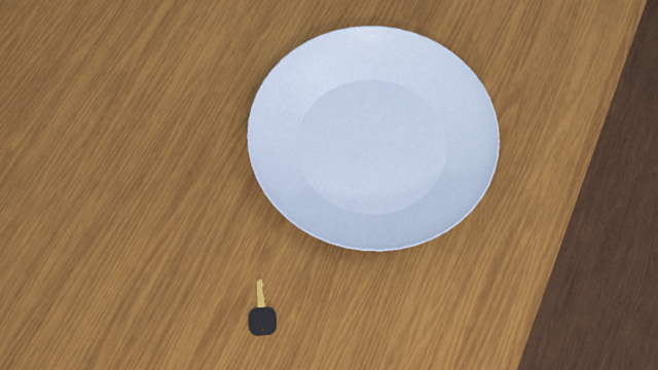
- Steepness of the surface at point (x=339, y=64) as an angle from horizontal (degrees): 28°
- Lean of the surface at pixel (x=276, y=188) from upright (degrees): 55°
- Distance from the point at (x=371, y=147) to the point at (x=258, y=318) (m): 0.216 m
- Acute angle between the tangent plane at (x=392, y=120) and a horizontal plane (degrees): 0°
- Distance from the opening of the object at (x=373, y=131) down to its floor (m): 0.031 m
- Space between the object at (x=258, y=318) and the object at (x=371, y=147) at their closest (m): 0.065 m
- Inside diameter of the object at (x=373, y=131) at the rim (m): 0.256 m
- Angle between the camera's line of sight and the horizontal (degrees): 67°
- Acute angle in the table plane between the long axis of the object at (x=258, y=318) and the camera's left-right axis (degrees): 86°
